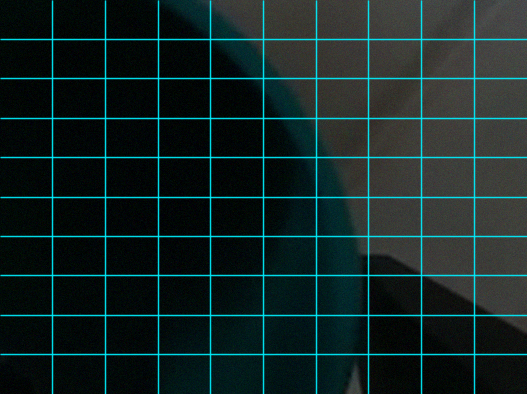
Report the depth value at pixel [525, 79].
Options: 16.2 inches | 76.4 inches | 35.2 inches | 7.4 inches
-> 7.4 inches
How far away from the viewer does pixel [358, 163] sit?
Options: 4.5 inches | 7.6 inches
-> 7.6 inches
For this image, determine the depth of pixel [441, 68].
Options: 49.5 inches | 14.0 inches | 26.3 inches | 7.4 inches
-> 7.4 inches
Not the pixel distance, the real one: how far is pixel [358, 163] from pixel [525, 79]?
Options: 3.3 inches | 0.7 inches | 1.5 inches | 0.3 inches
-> 1.5 inches
